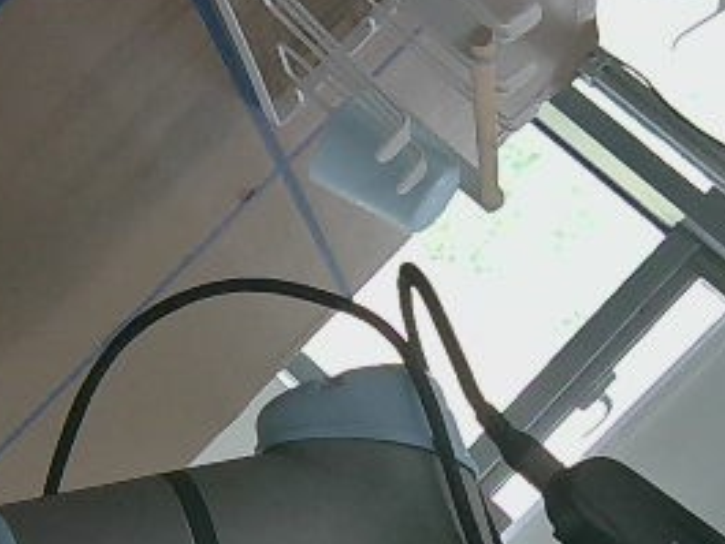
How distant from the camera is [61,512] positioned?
0.43 meters

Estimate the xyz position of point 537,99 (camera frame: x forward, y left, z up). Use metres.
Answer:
(1.452, -0.198, 0.193)

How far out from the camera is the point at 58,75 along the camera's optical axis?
73.3 cm

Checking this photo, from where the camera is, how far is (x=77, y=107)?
0.77m

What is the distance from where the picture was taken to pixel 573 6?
51.87 inches

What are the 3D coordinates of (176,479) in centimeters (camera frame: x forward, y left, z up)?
(44.7, 6.6, -7.4)

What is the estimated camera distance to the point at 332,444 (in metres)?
0.48

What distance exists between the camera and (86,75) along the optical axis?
0.75 meters

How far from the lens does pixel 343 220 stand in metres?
1.23

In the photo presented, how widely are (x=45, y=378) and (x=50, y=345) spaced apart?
0.130ft

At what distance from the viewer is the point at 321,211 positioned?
117.0 centimetres

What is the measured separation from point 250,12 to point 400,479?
0.46 meters

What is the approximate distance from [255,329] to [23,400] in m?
0.33

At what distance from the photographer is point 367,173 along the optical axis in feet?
2.69

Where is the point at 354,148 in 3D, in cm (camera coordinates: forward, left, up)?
(81.7, 0.5, 7.8)
